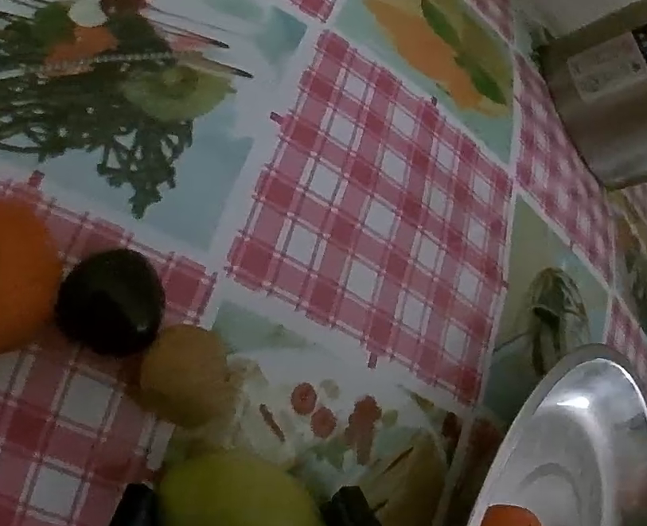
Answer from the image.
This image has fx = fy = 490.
Q1. Which is the far one, point (163, 95) or point (633, 421)? Answer in a sentence.
A1. Of the pair point (163, 95) and point (633, 421), the one farther out is point (633, 421).

Q2. Which is nearer to the camera, would you say: point (452, 481) or point (621, 228)? Answer in a sentence.
A2. In the depth comparison of point (452, 481) and point (621, 228), the closer one is point (452, 481).

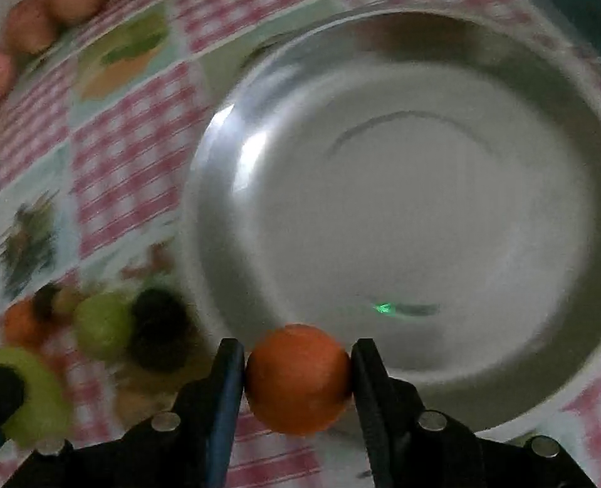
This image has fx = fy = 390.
Q3. Which is the far one, point (50, 107) or point (469, 257)? Answer in a sentence.
A3. Of the pair point (50, 107) and point (469, 257), the one farther out is point (50, 107).

Q4. Which is nearer to the camera, would you say: point (516, 52) or point (125, 43)? Answer in a sentence.
A4. In the depth comparison of point (516, 52) and point (125, 43), the closer one is point (516, 52).

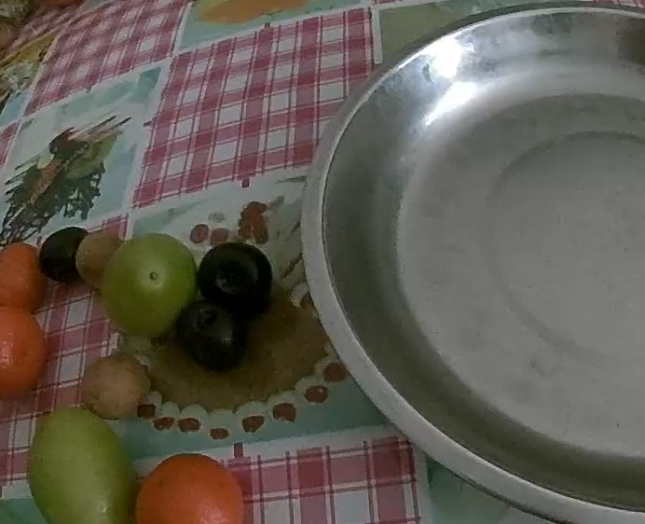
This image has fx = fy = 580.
Q5. Which is the far one, point (61, 111) or point (508, 236)? Answer in a sentence.
A5. Of the pair point (61, 111) and point (508, 236), the one farther out is point (61, 111).

Q6. Which is nearer to the camera, would you say: point (377, 381) or point (324, 374)? Answer in a sentence.
A6. In the depth comparison of point (377, 381) and point (324, 374), the closer one is point (377, 381).

